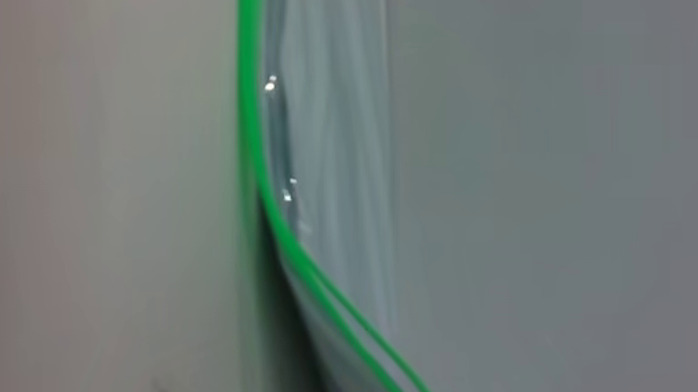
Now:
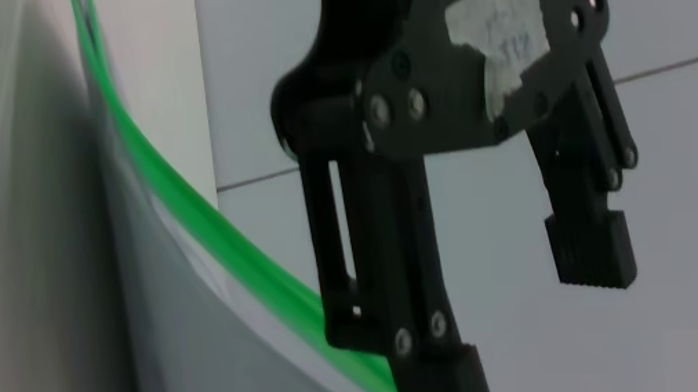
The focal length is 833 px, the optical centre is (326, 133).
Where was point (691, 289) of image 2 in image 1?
out of view
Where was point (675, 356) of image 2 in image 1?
out of view
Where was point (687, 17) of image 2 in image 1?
out of view
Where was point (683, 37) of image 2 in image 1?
out of view
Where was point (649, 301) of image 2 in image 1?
out of view
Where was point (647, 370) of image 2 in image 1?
out of view
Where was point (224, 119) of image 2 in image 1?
out of view
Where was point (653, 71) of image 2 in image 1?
out of view
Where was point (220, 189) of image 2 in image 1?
out of view
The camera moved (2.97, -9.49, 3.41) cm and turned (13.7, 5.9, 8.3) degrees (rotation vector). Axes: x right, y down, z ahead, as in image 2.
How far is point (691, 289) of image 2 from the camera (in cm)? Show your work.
Same point in image 1: out of view, so can't triangulate
Estimated depth ≈ 45.4 cm
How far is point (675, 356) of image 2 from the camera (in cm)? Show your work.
Same point in image 1: out of view, so can't triangulate
Estimated depth ≈ 43.8 cm
